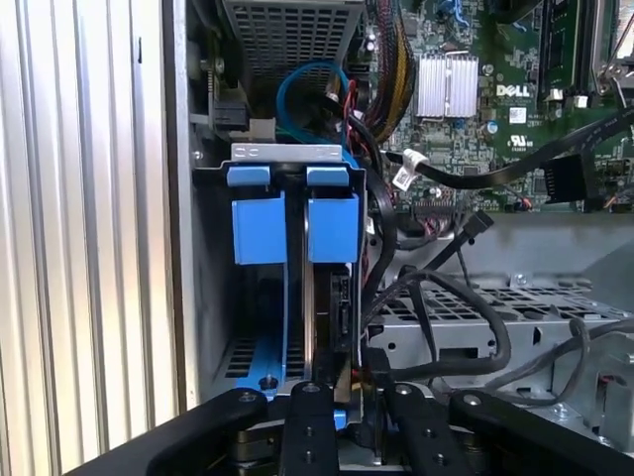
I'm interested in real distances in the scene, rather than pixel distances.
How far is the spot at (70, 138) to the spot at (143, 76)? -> Roughly 7.2 cm.
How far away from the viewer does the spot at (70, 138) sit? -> Roughly 29.4 cm.
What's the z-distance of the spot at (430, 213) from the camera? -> Roughly 29.6 cm.
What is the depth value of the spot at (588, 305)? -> Roughly 26.3 cm.
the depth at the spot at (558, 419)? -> Roughly 21.1 cm.
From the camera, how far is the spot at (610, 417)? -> Roughly 18.9 cm.
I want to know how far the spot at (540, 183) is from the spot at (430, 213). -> Roughly 9.3 cm.
